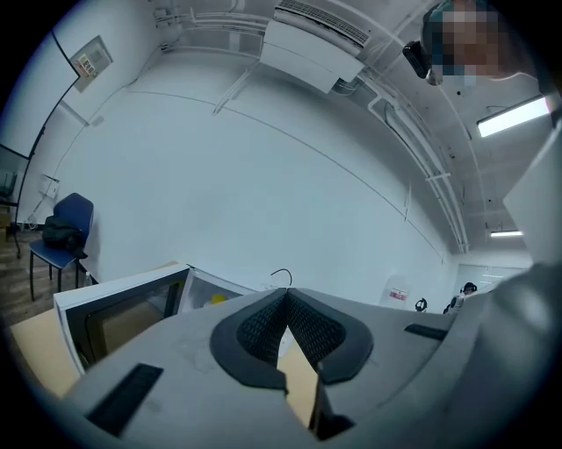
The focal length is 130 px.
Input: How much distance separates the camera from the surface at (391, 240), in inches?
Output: ~52.2 inches
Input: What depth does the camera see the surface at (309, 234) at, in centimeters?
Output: ~103.6 centimeters
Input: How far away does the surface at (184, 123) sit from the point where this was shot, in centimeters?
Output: ~81.2 centimeters
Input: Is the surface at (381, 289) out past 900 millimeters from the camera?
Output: yes
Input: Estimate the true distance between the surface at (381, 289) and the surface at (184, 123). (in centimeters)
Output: ~261.0 centimeters
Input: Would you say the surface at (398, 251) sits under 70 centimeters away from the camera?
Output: no
